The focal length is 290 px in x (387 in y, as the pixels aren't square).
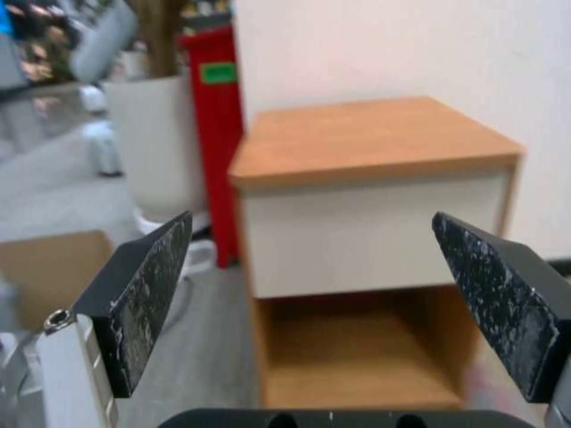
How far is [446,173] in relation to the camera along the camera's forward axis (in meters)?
0.383

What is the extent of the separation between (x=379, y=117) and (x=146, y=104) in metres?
0.742

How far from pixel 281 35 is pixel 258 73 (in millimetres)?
83

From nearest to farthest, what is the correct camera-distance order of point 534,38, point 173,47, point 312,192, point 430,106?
point 312,192 → point 430,106 → point 534,38 → point 173,47

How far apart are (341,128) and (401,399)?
0.402 meters

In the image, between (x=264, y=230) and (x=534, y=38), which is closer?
(x=264, y=230)

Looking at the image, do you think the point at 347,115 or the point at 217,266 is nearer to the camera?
the point at 347,115

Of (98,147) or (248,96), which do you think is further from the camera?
(98,147)

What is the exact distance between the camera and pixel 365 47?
65.2cm

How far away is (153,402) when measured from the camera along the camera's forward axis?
2.170 ft

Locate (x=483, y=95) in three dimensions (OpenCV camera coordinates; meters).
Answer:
(0.469, -0.214, 0.679)

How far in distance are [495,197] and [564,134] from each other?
0.520 meters

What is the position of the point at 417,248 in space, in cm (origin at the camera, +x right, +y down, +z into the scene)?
(19.3, 3.6, 42.4)

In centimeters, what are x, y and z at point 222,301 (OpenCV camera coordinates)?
(-19.9, 20.1, 89.6)

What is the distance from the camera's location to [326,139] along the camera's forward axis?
0.465 m

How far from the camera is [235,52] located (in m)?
0.796

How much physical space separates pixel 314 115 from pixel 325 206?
0.821 feet

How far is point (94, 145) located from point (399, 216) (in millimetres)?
1915

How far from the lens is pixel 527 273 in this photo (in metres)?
0.082

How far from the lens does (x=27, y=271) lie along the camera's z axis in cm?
81.6

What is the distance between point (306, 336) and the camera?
2.232 feet

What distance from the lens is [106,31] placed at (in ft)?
5.436

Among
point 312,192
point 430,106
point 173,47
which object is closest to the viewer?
point 312,192
